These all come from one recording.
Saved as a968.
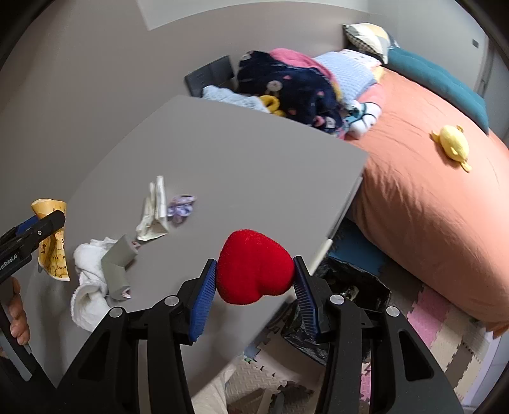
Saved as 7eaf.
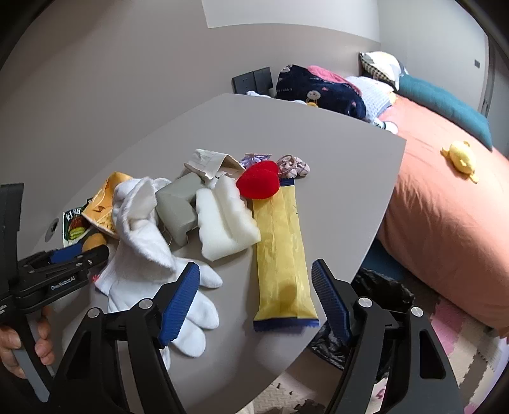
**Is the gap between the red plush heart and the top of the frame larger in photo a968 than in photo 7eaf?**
yes

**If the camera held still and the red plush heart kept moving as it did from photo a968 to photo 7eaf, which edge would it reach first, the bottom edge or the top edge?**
the top edge

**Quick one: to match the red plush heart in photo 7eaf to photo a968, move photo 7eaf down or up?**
down

